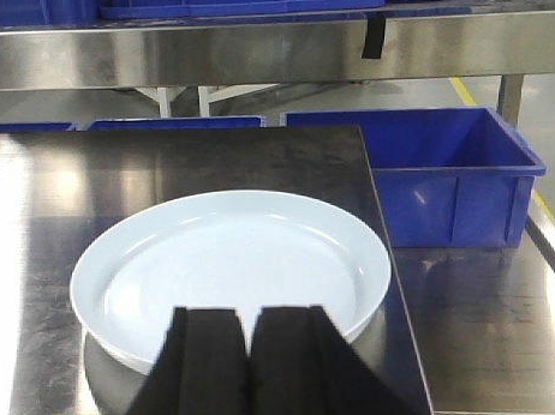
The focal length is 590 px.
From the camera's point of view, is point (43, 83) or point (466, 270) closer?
point (43, 83)

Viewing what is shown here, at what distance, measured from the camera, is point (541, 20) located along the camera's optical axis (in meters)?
0.552

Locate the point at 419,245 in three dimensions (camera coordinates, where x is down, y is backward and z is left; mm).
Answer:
(70, -1131, -263)

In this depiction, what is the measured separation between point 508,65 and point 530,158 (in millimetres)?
551

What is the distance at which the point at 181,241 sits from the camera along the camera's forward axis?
40.5cm

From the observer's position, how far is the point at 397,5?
72.5 centimetres

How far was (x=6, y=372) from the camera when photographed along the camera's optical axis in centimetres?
30.3

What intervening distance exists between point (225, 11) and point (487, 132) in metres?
0.678

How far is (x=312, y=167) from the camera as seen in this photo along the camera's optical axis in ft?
1.694

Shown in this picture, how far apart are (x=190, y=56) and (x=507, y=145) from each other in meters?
0.750

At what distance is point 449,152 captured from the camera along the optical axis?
4.210ft

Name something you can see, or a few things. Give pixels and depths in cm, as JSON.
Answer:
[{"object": "blue bin", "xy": [436, 179], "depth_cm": 105.1}]

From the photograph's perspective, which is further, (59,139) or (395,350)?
(59,139)

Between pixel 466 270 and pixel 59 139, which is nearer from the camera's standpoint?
pixel 59 139

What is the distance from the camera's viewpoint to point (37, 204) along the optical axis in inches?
18.64

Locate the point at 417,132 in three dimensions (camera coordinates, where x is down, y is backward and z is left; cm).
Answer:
(-16.0, -128.4, -29.6)

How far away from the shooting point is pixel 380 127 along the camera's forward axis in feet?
4.103

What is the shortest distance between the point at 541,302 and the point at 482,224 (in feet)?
0.560
